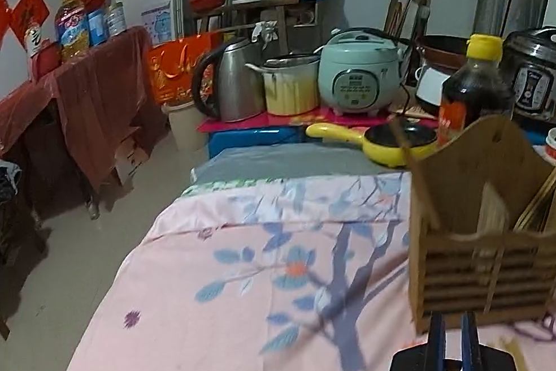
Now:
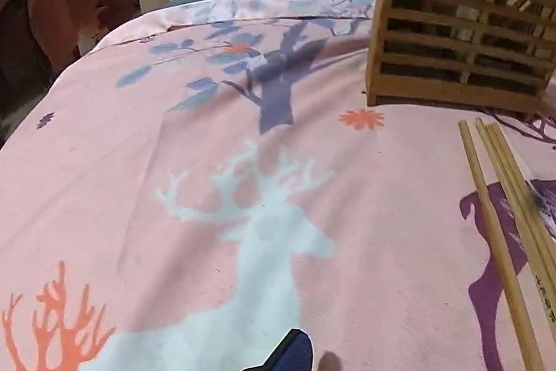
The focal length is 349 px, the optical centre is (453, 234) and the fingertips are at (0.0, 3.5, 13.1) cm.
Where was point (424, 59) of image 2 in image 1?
[455, 302]
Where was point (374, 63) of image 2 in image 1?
[418, 307]
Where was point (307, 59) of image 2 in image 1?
[361, 289]
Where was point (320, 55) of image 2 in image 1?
[370, 281]
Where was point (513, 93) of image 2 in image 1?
[526, 307]
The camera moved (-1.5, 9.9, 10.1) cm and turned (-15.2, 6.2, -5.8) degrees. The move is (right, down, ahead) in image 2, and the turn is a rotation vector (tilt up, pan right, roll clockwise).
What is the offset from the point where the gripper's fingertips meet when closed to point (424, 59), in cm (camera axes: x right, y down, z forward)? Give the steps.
Match in image 1: (455, 302)
Lens distortion: too large to triangulate
Depth by eye ≈ 22.0 cm
Right of the camera ≈ -2.0 cm
Down from the camera ≈ -12.2 cm
From the fingertips = (right, down, depth) - fingertips = (-2.0, -12.2, 22.0) - (0.0, 3.5, 13.1) = (-2.0, -15.7, 8.9) cm
Would closing now pinch that exact spot? no
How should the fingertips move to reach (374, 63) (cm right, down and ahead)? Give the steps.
Match in image 1: (418, 307)
Lens distortion: too large to triangulate
Depth by eye ≈ 21.4 cm
Right of the camera ≈ -5.4 cm
Down from the camera ≈ -11.8 cm
From the fingertips = (right, down, depth) - fingertips = (-5.4, -11.8, 21.4) - (0.0, 3.5, 13.1) = (-5.4, -15.3, 8.3) cm
Would closing now pinch that exact spot? no
